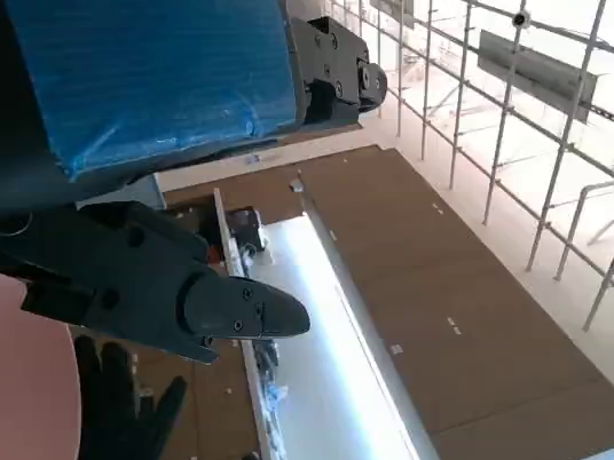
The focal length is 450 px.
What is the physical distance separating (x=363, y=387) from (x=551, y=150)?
5.313 ft

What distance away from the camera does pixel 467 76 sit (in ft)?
9.45

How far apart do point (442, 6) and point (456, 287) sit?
6.627ft

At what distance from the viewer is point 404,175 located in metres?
2.81

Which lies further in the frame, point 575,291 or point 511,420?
point 575,291

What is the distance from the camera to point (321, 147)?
10.527 feet

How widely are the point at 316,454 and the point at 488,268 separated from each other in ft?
3.82

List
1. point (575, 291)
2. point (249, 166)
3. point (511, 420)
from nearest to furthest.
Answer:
point (511, 420) < point (575, 291) < point (249, 166)

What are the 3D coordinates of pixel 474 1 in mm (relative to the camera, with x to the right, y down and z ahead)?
(1009, -1375, 2679)

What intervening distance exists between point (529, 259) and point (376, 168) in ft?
3.48

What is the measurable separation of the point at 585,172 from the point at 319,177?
4.811ft

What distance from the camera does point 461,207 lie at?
2.72m

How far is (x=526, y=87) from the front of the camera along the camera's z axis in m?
2.41

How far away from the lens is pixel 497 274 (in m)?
2.12

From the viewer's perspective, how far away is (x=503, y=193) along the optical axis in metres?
2.74

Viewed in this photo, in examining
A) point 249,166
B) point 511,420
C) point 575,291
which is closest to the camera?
point 511,420

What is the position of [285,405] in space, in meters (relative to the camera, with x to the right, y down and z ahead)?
(-0.088, 0.736, 1.873)

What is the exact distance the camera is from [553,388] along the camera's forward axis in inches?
64.60

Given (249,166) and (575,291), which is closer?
(575,291)

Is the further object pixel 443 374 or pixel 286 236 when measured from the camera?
pixel 286 236

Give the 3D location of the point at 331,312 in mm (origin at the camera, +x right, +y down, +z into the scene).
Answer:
(121, 409, 2213)

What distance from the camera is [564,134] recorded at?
2266 millimetres

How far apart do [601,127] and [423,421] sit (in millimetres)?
1624
